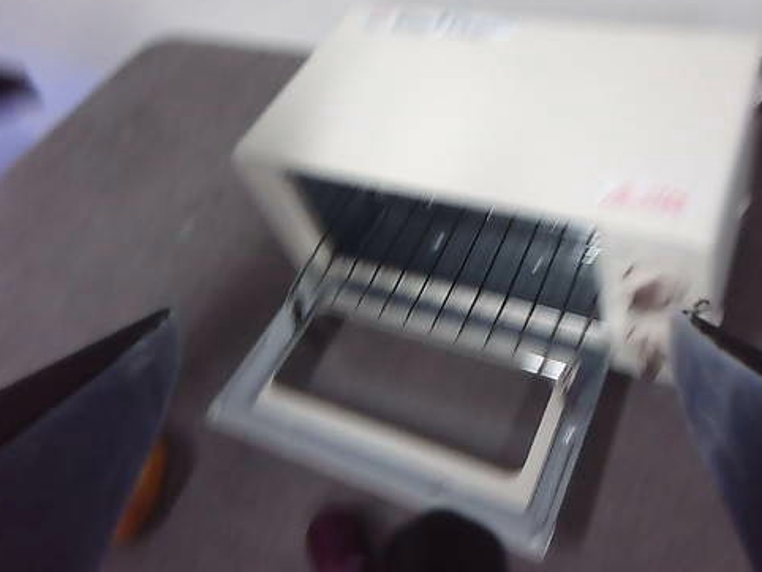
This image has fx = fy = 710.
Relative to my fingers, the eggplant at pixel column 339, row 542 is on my left.
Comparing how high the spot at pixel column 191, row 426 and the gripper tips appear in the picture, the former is lower.
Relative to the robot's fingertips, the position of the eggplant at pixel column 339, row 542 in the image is lower.
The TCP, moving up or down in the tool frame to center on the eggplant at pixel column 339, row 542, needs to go 35.1 centimetres down.
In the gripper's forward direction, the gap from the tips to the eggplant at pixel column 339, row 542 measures 27.3 centimetres.
